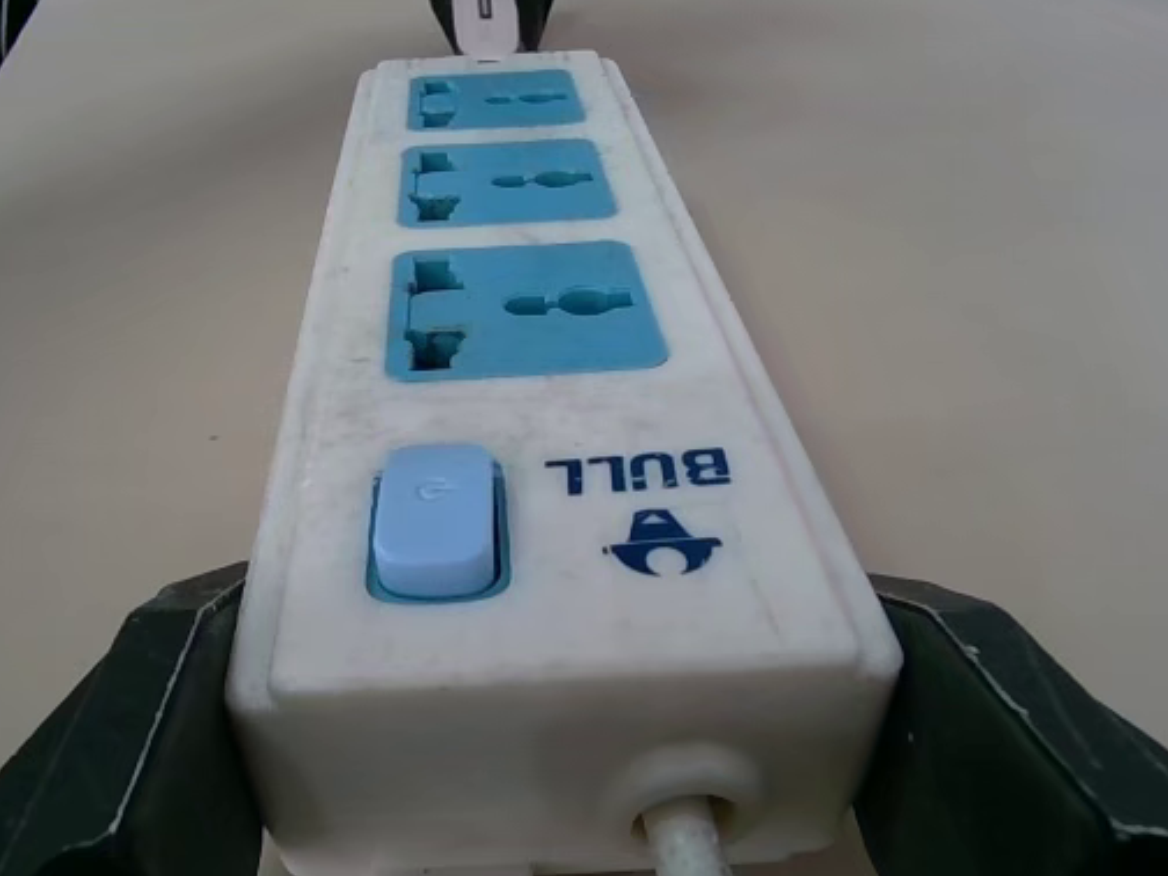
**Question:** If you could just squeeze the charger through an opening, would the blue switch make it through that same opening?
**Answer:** yes

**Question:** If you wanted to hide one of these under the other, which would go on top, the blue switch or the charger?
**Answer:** the charger

